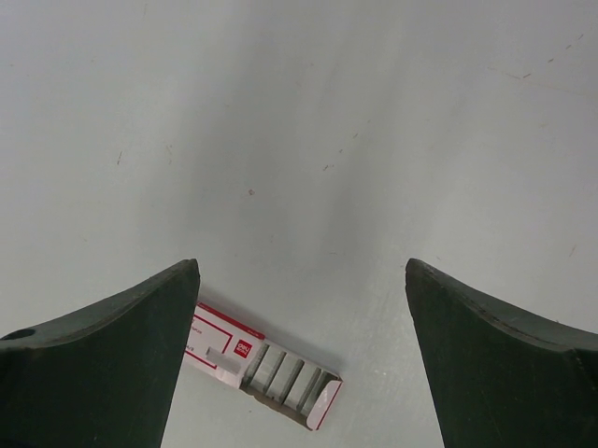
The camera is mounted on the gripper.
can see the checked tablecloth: N
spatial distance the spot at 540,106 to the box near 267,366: 26.3 cm
